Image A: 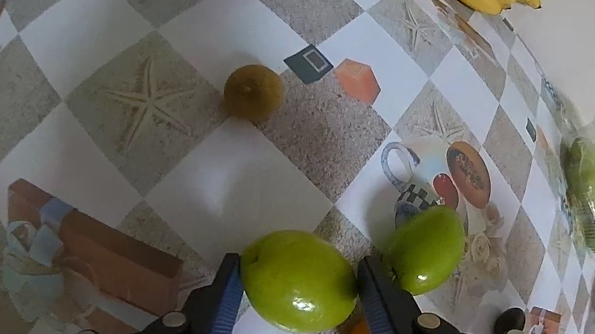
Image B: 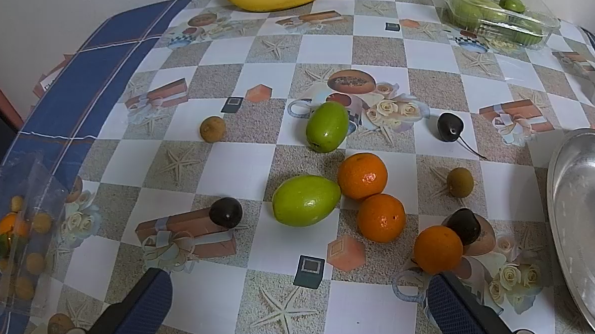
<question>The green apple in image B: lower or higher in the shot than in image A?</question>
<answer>higher</answer>
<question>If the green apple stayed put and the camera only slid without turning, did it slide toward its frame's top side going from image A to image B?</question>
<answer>no</answer>
